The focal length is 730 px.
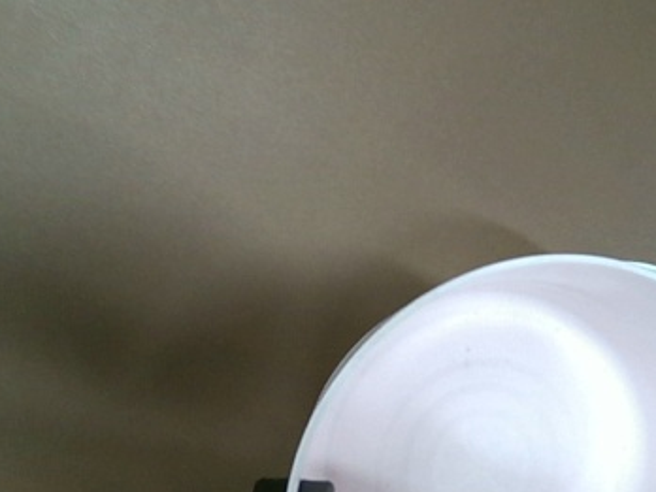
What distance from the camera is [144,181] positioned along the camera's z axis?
0.25 metres

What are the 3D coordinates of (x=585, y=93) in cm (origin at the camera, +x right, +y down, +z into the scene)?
(10.1, -6.0, 28.4)

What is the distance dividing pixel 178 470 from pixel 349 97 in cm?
14.8

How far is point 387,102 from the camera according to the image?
265 millimetres

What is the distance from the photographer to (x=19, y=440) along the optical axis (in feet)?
0.82

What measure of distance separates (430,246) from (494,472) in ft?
0.32

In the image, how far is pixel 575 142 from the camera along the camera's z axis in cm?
28.6

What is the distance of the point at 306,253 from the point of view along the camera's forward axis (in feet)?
0.87

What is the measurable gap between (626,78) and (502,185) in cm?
6.8

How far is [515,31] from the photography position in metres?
0.27

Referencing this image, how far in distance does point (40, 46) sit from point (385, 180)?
0.411 feet

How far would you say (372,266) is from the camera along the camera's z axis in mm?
272

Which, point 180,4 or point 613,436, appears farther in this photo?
point 180,4

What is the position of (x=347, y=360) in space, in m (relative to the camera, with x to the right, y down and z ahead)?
(0.005, 0.028, 0.178)

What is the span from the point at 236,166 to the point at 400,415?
106mm

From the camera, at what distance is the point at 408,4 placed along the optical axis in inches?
10.33

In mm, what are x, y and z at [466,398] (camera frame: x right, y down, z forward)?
(39, 43, 204)

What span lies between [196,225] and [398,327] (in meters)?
0.09

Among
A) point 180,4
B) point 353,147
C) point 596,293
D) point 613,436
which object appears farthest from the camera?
point 353,147

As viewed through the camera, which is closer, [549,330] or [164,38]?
[549,330]

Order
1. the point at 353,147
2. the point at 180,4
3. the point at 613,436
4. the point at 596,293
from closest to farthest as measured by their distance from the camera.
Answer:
the point at 596,293, the point at 613,436, the point at 180,4, the point at 353,147

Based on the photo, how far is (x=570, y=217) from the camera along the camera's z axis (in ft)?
0.95

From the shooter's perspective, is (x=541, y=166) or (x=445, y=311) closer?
(x=445, y=311)
